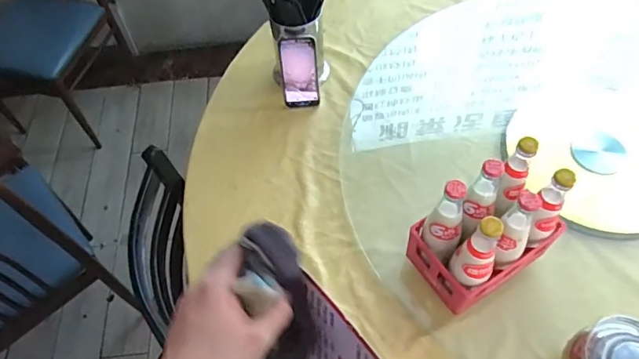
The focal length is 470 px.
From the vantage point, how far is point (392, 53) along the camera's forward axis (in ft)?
7.379

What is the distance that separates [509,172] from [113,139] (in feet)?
5.598

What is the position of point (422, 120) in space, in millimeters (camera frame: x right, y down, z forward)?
(605, -348, 2780)

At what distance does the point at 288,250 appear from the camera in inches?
15.92

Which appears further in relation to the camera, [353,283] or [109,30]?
[109,30]

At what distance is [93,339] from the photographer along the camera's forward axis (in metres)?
1.595

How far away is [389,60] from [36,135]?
5.257 ft

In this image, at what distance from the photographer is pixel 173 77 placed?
2.144 meters

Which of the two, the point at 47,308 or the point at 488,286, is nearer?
the point at 488,286

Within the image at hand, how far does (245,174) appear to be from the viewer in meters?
0.939

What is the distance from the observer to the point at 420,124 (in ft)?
9.167

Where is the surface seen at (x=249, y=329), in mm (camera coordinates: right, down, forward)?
(-57, 121, 381)

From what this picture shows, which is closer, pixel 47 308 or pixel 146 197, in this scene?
pixel 146 197

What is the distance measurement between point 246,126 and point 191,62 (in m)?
1.290

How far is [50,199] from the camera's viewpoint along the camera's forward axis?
1.384 m

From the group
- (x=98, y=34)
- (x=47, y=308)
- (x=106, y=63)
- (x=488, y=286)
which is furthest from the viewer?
(x=106, y=63)

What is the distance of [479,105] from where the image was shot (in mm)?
2638

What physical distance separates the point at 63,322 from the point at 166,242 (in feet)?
2.984

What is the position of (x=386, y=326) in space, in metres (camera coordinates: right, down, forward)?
(0.108, 0.237, 0.765)

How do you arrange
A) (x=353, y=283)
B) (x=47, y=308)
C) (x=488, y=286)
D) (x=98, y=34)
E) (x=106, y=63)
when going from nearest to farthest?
(x=488, y=286), (x=353, y=283), (x=47, y=308), (x=98, y=34), (x=106, y=63)

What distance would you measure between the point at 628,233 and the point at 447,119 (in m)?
2.100

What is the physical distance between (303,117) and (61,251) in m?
0.712

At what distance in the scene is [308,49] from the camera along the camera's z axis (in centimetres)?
93.5
